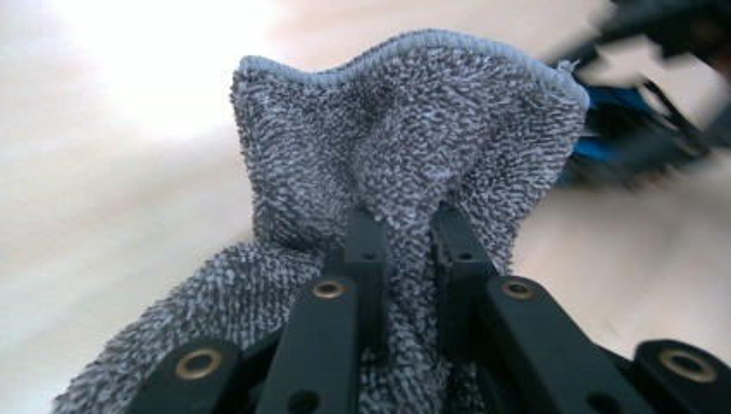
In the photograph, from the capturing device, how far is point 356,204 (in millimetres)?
104

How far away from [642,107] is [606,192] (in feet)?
0.194

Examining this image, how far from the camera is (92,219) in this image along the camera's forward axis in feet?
0.479

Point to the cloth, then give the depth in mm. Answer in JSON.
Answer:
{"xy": [406, 156], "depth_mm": 95}

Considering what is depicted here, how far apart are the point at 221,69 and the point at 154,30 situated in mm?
47

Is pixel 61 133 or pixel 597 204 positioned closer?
pixel 61 133

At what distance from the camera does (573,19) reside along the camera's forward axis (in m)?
0.368

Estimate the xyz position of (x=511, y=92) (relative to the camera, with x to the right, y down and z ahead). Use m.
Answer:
(0.038, -0.030, 0.097)

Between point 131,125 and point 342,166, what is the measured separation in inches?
4.88

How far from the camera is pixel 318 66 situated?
23.0 cm

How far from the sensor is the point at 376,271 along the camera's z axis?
7.7 centimetres

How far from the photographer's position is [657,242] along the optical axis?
0.724 feet

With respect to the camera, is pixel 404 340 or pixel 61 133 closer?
pixel 404 340

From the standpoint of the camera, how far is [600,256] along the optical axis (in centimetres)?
20.3

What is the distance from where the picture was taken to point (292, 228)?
106 mm

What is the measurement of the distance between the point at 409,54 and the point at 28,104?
0.177 metres

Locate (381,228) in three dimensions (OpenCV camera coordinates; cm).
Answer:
(0.4, 0.5, 9.1)
